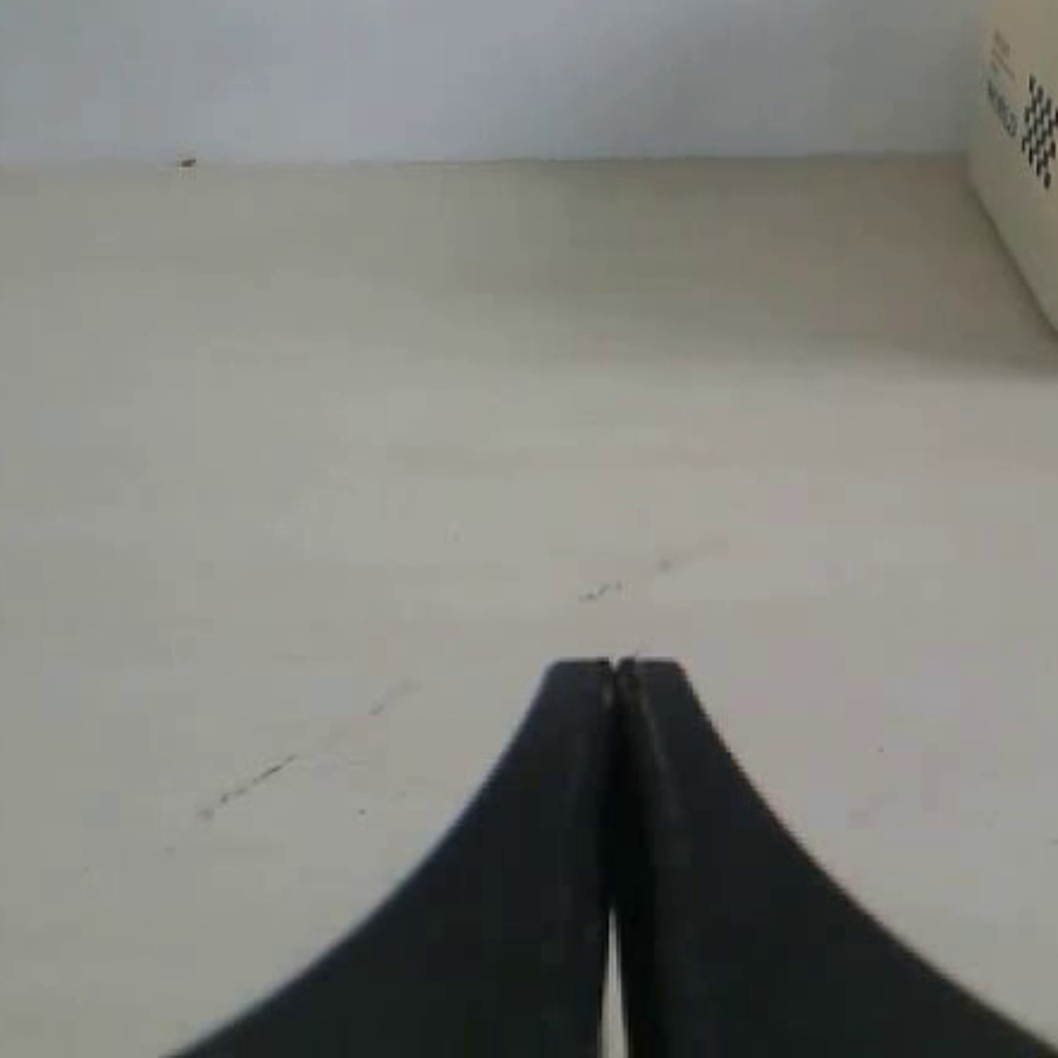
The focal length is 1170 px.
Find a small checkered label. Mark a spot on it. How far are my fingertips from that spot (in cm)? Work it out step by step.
Where the fingertips would meet: at (628, 745), depth ≈ 12.0 cm
Small checkered label: at (1042, 115), depth ≈ 48.7 cm
Ahead = object depth − fingertip depth = 48.7 − 12.0 = 36.7 cm
Right of the fingertips ≈ 17.5 cm
Down from the fingertips ≈ -16.2 cm
Distance = √(ahead² + right² + down²) = √(36.7² + 17.5² + (-16.2)²) = 43.8 cm
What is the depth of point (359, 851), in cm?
30.4
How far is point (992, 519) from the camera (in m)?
0.405
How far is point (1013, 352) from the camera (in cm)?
49.3
